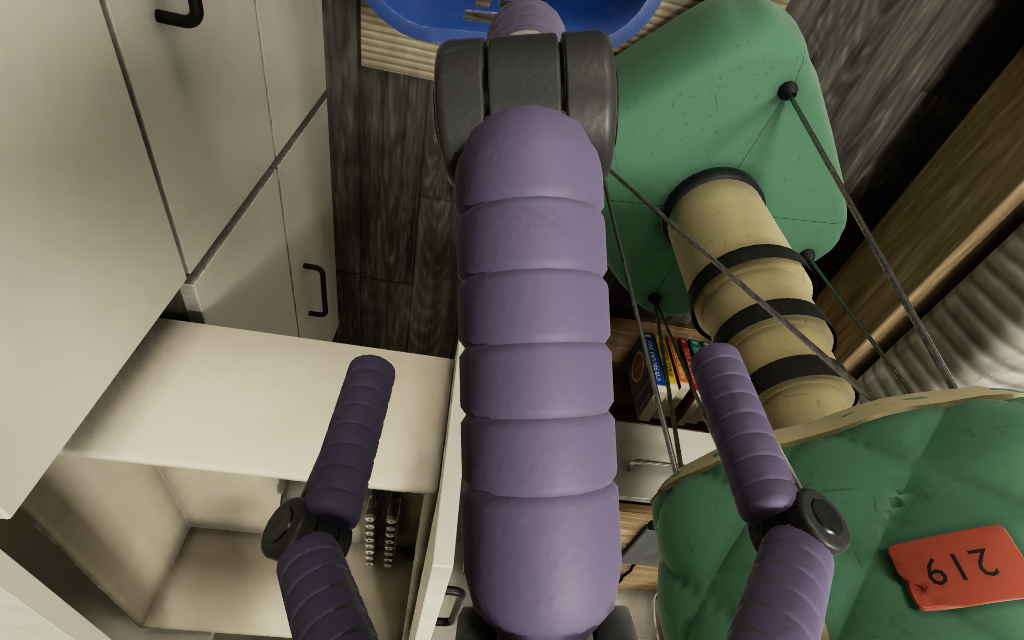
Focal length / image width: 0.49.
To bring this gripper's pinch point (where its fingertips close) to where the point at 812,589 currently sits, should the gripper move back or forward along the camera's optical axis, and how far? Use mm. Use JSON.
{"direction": "back", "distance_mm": 36}

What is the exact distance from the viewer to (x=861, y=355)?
1.037 meters

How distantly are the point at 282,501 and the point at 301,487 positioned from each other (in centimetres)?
5.0

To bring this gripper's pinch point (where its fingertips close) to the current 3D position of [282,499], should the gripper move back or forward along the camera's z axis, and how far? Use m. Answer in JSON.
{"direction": "forward", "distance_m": 0.592}

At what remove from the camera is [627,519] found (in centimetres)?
98.7

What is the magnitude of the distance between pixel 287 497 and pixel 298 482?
0.023 meters

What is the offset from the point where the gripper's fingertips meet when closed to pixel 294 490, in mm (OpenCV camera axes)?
(-303, 241, 568)

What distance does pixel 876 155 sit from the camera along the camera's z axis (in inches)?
41.60

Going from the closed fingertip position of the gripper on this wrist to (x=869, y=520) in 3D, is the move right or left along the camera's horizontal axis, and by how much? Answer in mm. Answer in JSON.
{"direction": "right", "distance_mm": 249}

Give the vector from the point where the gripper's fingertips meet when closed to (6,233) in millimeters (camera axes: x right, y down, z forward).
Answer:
(-310, -43, 176)

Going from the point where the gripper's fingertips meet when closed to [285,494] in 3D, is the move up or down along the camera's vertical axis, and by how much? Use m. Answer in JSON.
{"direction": "down", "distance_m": 0.249}

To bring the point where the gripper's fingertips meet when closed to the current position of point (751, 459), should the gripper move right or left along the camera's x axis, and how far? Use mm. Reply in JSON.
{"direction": "right", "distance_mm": 49}

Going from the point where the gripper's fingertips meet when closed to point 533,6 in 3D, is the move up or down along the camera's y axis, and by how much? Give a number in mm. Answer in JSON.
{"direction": "up", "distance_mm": 40}

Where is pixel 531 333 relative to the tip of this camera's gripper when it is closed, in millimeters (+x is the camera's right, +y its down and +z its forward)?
(-5, 10, -92)

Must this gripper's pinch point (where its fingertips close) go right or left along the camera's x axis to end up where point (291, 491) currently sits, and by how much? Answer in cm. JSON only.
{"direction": "left", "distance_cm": 30.7}

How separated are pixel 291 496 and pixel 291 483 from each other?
0.70 inches

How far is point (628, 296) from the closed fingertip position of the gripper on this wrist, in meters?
1.239

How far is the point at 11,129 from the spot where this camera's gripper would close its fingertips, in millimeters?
359

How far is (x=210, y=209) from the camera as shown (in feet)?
1.811

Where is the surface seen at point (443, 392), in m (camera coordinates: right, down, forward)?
(-0.072, 0.076, 0.541)
